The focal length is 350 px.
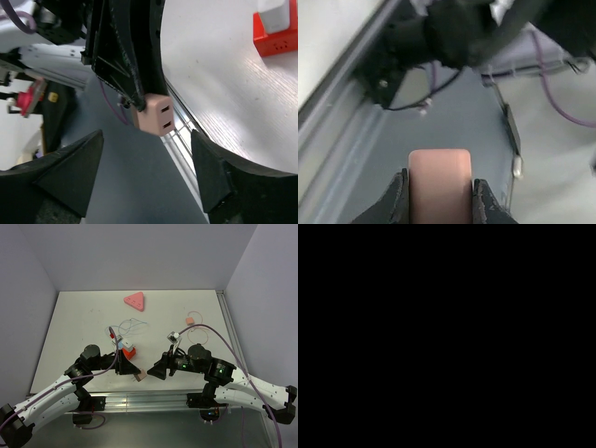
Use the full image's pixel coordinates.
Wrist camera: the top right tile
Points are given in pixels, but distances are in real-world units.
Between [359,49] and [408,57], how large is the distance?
6.6cm

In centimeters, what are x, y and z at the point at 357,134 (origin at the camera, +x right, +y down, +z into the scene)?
(-10.6, 2.7, 42.1)

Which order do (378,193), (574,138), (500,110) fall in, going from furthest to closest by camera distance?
(574,138)
(500,110)
(378,193)

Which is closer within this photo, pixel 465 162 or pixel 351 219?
pixel 465 162

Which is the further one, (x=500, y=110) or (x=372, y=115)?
(x=500, y=110)

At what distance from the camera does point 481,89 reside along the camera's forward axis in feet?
2.70

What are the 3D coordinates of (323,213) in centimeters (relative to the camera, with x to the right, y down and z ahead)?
(-12.3, 10.2, 35.0)

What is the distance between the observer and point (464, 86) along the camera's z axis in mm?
737

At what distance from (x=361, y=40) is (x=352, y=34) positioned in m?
0.01

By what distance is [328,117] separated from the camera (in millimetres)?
386

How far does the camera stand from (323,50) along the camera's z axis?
0.40 m

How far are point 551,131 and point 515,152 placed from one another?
0.14 m

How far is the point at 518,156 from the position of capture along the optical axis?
95.8 centimetres

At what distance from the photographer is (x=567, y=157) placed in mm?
1053

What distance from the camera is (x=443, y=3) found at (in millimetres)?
429

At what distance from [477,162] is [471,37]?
359mm

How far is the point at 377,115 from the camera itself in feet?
1.51

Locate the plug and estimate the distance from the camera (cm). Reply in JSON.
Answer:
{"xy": [440, 194], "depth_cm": 13.6}
